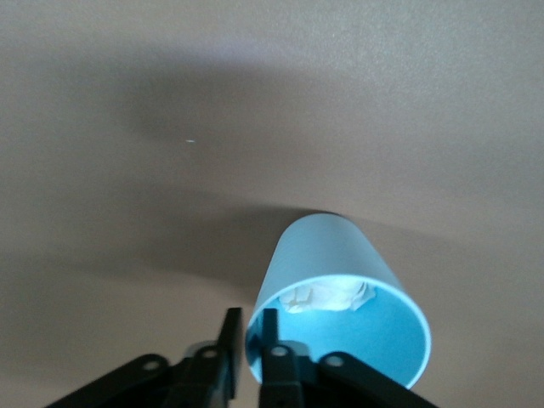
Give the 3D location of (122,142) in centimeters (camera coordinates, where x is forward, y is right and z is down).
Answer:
(18.5, -8.5, -3.6)

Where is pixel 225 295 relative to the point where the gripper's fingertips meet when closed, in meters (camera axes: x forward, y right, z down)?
(0.059, -0.022, 0.001)

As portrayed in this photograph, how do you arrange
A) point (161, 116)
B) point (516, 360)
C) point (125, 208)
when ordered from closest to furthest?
point (161, 116) → point (125, 208) → point (516, 360)

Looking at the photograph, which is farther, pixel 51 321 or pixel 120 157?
pixel 51 321

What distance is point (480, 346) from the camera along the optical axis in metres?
0.231

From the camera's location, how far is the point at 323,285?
0.614 feet

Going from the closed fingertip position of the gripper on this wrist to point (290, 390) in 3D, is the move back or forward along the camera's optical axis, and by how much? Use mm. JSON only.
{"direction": "back", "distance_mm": 74}

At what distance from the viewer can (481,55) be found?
0.160m

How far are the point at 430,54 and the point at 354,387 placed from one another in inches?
6.02

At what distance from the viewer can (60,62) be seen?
17.0 cm

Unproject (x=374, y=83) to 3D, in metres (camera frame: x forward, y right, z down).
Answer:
(0.167, 0.051, -0.062)

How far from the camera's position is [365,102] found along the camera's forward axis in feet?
0.561

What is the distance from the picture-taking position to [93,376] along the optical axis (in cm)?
26.0

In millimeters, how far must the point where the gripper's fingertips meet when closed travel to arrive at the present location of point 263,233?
58

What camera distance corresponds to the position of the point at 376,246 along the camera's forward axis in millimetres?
204

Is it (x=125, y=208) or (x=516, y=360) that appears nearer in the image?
(x=125, y=208)

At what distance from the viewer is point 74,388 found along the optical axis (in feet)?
0.875

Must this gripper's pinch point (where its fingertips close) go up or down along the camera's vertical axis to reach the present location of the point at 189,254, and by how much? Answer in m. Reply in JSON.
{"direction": "up", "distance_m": 0.028}

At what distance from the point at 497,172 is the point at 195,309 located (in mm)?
207

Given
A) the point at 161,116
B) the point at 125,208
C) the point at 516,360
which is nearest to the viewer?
the point at 161,116

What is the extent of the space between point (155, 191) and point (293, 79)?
0.103 m

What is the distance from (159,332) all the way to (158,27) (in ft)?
0.653

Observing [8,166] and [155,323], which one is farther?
[155,323]

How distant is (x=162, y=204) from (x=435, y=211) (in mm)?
163

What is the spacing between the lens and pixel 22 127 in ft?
0.605

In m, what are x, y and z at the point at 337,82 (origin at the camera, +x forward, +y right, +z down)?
(0.168, 0.033, -0.063)

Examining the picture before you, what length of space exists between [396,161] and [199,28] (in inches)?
4.88
